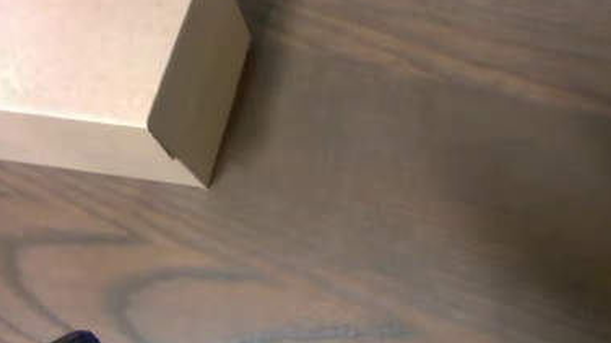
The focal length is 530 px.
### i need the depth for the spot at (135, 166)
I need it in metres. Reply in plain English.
It's 0.363 m away.

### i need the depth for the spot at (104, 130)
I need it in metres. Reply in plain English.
It's 0.304 m away.

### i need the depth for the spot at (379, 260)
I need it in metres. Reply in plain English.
It's 0.344 m away.

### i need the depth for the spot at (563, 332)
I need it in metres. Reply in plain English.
It's 0.306 m away.

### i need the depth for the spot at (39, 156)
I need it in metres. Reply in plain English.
It's 0.389 m away.

